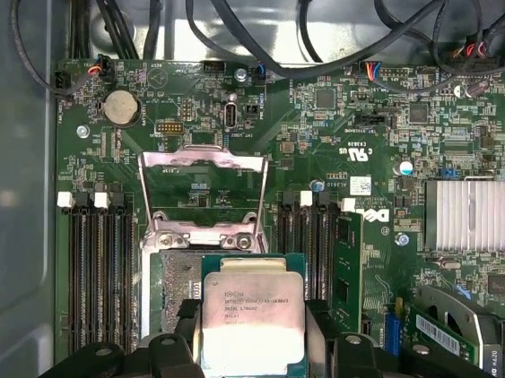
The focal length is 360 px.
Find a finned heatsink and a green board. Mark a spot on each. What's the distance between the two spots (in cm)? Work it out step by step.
Finned heatsink: pixel (466, 211), depth ~ 20.9 cm
Green board: pixel (311, 130), depth ~ 21.7 cm
Difference in the image plane ~ 10.3 cm
Depth difference = 21.7 - 20.9 = 0.8 cm
Distance = sqrt(difference in the image plane**2 + depth difference**2) = sqrt(10.3**2 + 0.8**2) = 10.3 cm
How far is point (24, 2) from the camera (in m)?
0.181
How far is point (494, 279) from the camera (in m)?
0.219
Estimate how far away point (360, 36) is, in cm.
23.0
